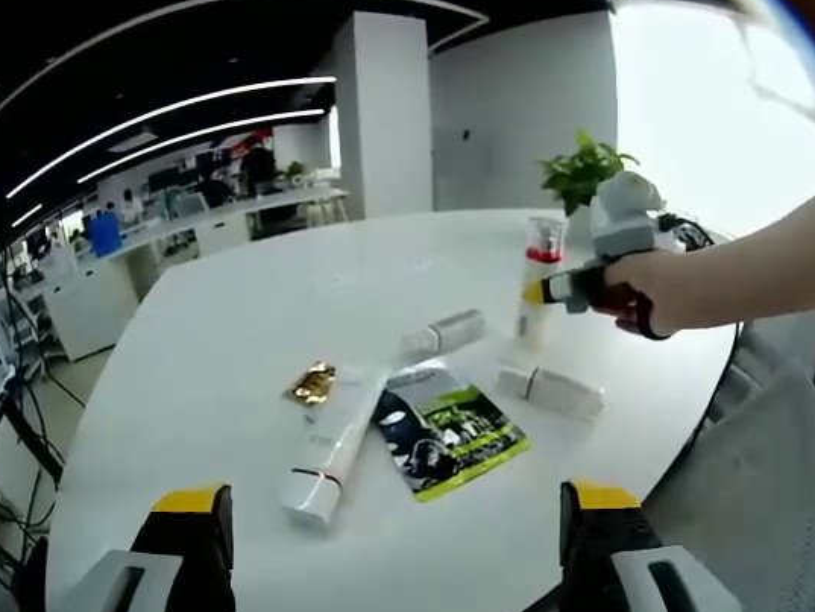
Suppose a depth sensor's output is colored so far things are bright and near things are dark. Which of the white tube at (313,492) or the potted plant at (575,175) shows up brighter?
the potted plant
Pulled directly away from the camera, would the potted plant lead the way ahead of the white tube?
yes
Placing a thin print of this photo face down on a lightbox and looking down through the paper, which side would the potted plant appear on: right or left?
left
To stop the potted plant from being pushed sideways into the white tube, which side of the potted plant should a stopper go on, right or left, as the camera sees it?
left
